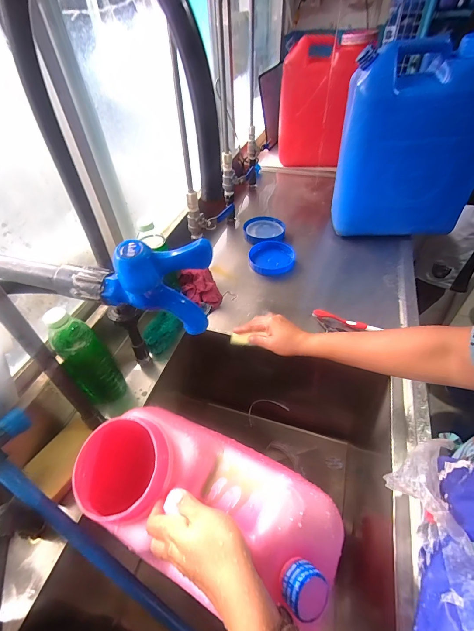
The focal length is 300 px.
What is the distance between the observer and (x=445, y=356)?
0.409 m

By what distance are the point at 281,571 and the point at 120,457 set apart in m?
0.225

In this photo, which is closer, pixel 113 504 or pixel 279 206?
pixel 113 504

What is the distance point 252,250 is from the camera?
2.704 ft

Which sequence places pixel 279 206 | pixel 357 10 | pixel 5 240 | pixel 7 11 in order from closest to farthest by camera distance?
pixel 7 11 < pixel 5 240 < pixel 279 206 < pixel 357 10

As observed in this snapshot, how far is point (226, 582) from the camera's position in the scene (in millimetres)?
248

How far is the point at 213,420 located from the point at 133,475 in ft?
1.740

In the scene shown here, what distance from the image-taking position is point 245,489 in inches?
14.78

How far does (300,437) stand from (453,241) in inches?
35.13

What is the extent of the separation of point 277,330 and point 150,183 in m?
0.728

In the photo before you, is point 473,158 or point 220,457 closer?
point 220,457

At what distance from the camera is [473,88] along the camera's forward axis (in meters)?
0.604

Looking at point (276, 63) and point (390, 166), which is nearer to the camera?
point (390, 166)

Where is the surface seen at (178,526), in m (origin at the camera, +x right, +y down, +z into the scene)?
(-0.056, 0.202, 0.291)

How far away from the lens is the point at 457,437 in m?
0.355

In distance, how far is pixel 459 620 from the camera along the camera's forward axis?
0.212 m

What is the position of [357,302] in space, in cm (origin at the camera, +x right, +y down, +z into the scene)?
(28.8, -3.1, 72.8)

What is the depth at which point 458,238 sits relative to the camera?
42.83 inches

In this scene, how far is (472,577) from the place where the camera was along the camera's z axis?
0.224 meters

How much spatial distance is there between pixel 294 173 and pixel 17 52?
105.4cm

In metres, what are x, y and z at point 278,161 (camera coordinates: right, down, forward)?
(0.194, -0.717, 1.420)

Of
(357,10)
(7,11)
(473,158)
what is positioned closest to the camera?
(7,11)

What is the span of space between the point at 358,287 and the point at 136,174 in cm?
76.1
